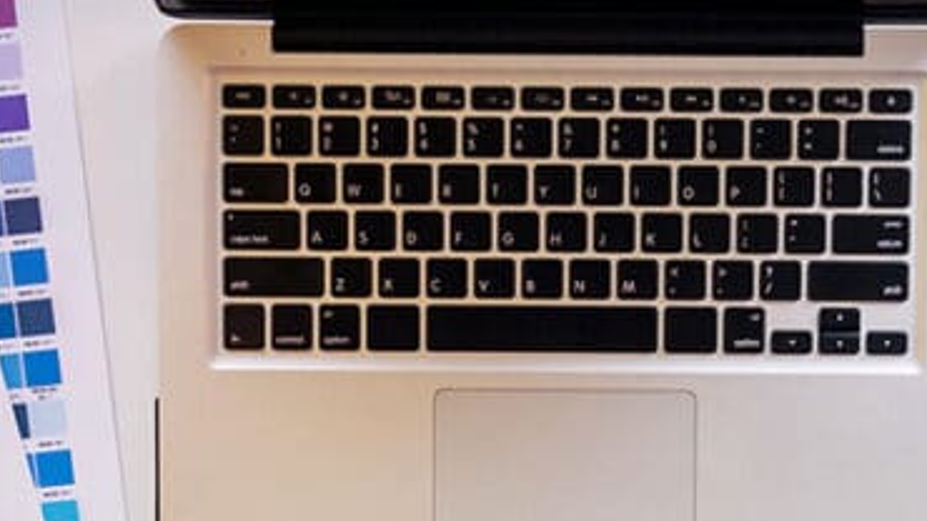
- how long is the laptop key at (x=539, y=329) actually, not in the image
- Roughly 0.091 m
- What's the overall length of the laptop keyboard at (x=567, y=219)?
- Roughly 0.274 m
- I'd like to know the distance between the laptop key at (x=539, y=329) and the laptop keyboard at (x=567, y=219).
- Roughly 0.045 m
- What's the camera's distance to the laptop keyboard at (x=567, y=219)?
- Roughly 0.721 m
